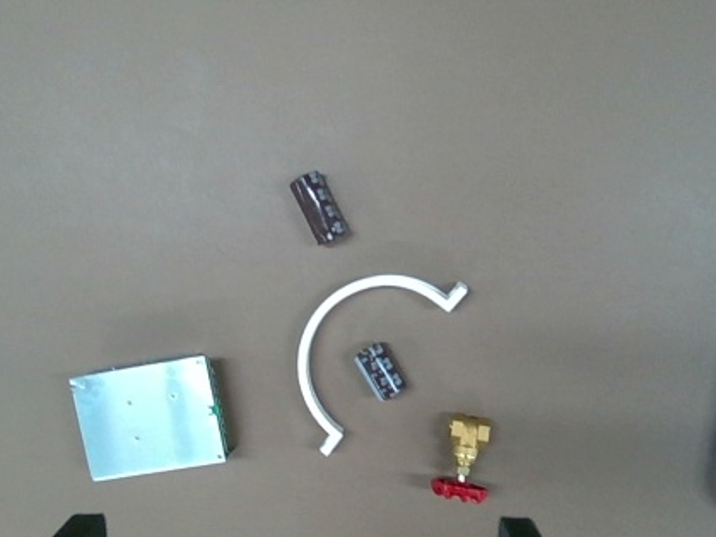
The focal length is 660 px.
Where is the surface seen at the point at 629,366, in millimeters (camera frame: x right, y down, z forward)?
(246, 90, 601)

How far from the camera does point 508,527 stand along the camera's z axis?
0.138m

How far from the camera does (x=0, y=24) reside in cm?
61.7

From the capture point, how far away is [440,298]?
0.585 metres

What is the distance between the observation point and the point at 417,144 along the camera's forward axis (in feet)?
1.979

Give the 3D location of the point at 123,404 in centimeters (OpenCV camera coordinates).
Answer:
(-21.3, 12.4, 59.2)

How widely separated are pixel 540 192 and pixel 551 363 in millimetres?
155

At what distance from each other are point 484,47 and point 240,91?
22.2 centimetres

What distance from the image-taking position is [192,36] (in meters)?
0.609

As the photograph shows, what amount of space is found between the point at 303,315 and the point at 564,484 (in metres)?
0.290

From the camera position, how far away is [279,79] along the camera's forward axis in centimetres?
60.7

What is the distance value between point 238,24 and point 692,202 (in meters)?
0.436

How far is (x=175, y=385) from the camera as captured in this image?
589 millimetres

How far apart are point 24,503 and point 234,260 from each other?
324 millimetres

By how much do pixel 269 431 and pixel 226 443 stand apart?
4.4 centimetres

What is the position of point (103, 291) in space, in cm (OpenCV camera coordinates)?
(-24.3, 2.2, 62.4)

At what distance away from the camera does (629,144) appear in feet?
1.947

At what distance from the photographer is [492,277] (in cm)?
60.5
